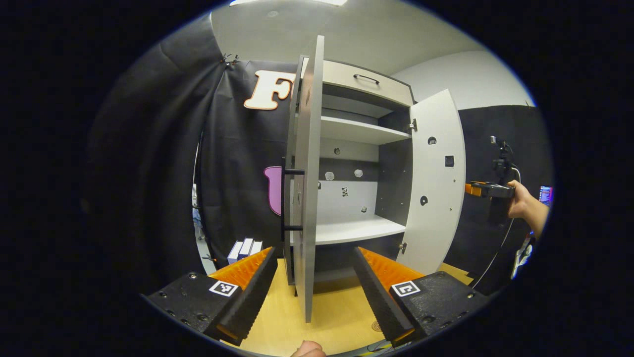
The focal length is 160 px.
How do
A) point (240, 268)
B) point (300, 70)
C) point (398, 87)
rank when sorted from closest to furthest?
1. point (240, 268)
2. point (300, 70)
3. point (398, 87)

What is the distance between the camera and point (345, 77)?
464 millimetres

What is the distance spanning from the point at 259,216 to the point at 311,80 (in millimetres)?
741

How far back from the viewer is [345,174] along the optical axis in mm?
778

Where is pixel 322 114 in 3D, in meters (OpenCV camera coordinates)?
(0.034, -0.387, 0.749)

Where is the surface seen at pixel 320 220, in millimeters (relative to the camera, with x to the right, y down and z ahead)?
(21, 208, 719)

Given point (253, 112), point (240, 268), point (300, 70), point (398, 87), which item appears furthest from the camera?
point (253, 112)

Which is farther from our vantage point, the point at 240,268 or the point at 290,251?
the point at 290,251

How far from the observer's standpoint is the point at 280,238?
80.2 cm

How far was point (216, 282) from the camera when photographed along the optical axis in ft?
0.199

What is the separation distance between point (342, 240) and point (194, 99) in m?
0.922

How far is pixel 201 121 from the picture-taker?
563 millimetres

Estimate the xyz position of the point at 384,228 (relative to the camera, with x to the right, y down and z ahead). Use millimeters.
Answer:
(283, 225, 590)

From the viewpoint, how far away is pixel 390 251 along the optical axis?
0.629 m

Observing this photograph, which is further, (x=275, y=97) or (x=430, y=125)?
(x=275, y=97)

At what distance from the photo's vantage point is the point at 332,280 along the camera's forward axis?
50.5 centimetres

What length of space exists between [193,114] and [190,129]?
0.286 ft

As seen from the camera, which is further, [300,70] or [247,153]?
[247,153]

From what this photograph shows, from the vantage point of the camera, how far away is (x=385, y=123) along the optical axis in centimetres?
74.4

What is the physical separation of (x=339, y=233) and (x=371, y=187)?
0.388m

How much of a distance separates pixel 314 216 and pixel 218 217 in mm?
698

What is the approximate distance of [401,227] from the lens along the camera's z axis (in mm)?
584

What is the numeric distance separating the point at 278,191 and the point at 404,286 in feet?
2.469
